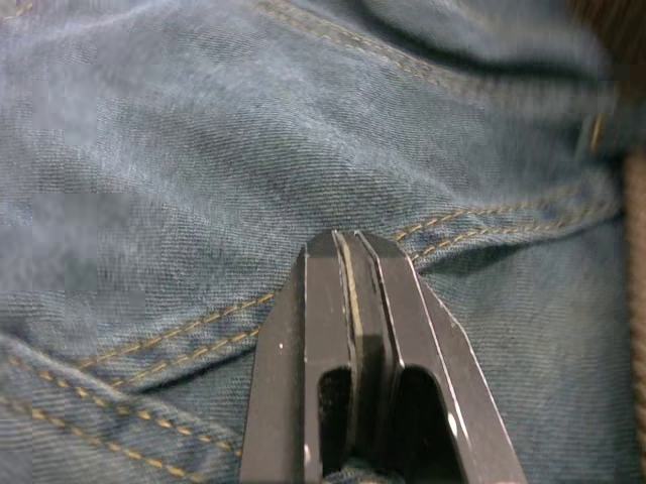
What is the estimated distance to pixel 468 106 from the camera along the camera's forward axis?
0.409 feet

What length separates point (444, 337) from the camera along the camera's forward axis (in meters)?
0.061

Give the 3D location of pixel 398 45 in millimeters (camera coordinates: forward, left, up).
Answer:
(139, -27, 69)

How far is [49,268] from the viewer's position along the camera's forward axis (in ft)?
0.304

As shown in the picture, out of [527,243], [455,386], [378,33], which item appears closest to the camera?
[455,386]

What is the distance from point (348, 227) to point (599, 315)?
0.063 m

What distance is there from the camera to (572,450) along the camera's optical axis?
7.8 centimetres

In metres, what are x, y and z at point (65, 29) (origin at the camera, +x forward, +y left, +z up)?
(0.129, 0.083, 0.070)

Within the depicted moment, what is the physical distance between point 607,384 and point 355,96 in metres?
0.098

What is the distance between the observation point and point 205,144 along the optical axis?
10.9 centimetres

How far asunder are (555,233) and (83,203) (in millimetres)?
121

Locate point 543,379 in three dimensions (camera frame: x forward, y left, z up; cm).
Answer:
(8.5, -4.8, -2.9)

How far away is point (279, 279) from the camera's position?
91 mm

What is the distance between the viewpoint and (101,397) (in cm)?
7.6

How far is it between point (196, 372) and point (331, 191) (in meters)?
0.052

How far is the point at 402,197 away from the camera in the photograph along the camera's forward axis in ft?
0.322

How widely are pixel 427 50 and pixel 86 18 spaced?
0.116m

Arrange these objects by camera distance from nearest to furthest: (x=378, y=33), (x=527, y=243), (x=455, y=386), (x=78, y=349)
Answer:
1. (x=455, y=386)
2. (x=78, y=349)
3. (x=527, y=243)
4. (x=378, y=33)

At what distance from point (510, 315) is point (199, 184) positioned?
0.270ft

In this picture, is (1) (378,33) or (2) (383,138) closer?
(2) (383,138)

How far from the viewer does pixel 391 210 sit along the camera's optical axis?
97mm

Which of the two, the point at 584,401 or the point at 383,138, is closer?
the point at 584,401

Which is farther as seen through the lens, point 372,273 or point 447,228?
point 447,228
